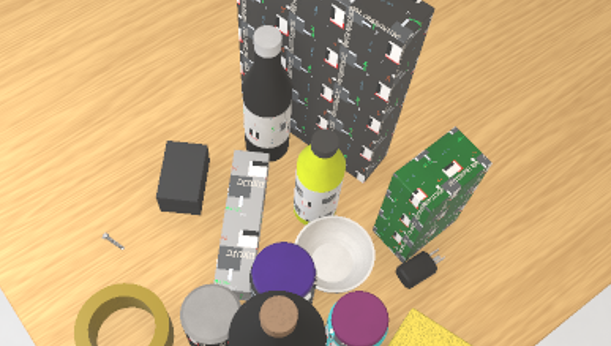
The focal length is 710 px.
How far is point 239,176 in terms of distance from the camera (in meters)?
0.906

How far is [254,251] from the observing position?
861mm

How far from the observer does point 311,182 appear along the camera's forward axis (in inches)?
31.86

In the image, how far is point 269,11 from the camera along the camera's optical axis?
2.602ft

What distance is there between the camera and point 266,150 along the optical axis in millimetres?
931

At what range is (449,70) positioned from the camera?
1.044 metres

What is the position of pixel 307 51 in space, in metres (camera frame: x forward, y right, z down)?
(0.802, 0.002, -0.135)

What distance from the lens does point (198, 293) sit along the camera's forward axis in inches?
29.42

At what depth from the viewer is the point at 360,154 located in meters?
0.897

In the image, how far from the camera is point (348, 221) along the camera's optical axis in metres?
0.889
